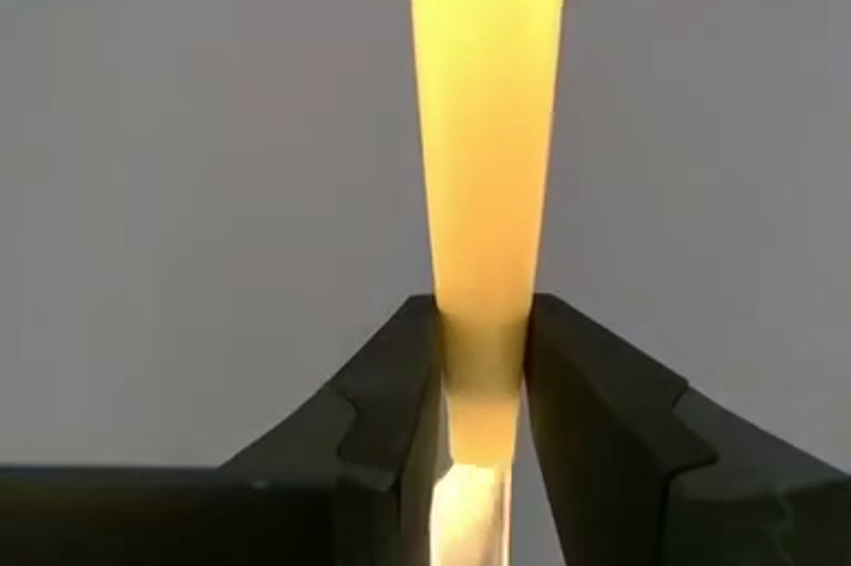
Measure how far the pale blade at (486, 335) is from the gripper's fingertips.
1.1 cm

